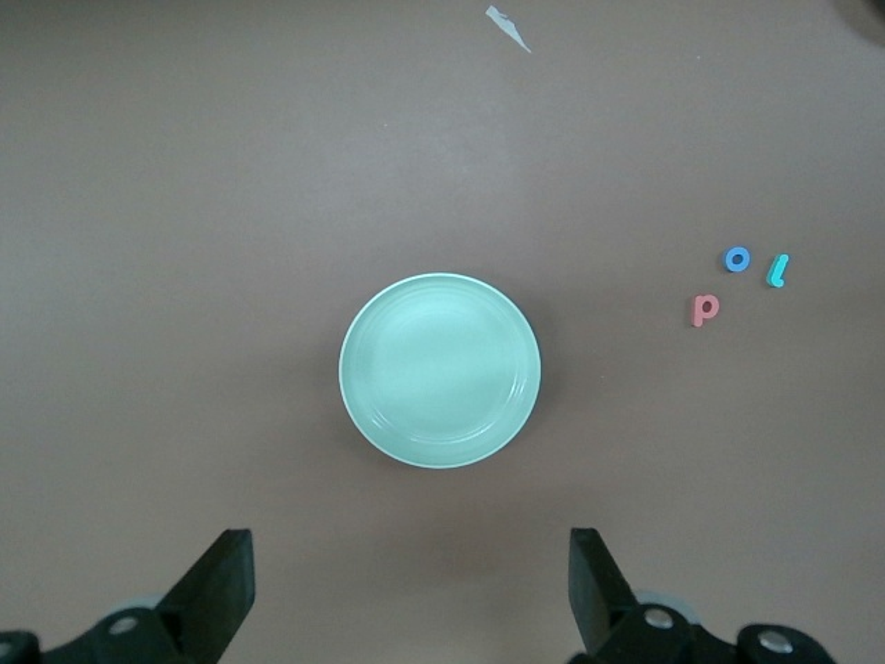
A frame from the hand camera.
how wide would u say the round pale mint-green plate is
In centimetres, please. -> 19.7 cm
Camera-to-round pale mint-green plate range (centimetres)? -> 54.7 cm
